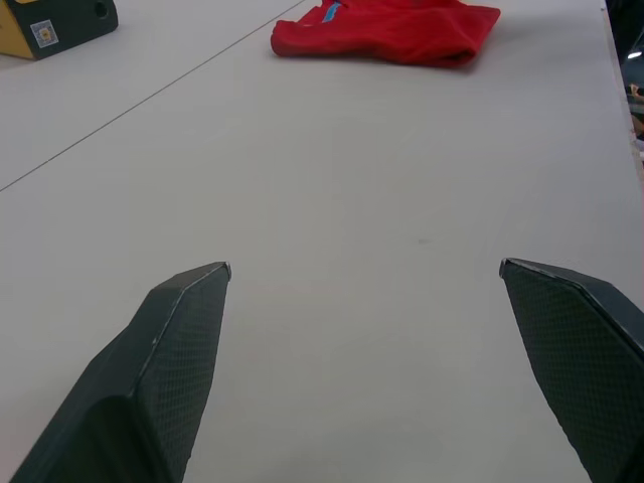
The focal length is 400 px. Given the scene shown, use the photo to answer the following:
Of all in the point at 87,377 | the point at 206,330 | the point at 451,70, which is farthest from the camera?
the point at 451,70

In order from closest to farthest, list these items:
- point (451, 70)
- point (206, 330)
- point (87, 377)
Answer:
point (87, 377)
point (206, 330)
point (451, 70)

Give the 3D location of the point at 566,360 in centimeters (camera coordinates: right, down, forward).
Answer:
(4.7, 2.3, 7.4)

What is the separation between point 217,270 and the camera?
91mm

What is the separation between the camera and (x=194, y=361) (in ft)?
0.24

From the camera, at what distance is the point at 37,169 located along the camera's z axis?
28.1 centimetres

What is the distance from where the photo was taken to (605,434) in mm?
65

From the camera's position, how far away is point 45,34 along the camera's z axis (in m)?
0.45

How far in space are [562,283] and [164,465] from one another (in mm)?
77

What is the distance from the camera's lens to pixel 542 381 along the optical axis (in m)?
0.08

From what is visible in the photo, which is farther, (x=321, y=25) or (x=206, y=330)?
(x=321, y=25)

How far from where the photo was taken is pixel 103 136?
1.025 ft

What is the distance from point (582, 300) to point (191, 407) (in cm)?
7.3

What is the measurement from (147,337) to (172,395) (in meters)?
0.01

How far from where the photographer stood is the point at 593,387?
6.7 centimetres

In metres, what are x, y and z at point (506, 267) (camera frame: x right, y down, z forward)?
(0.047, 0.007, 0.099)

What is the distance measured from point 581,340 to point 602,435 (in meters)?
0.01

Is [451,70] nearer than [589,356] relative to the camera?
No

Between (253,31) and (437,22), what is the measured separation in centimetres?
23.9

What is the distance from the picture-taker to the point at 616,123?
0.30 m

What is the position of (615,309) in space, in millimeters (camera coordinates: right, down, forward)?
(50, 12, 66)

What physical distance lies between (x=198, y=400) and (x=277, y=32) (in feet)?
1.44
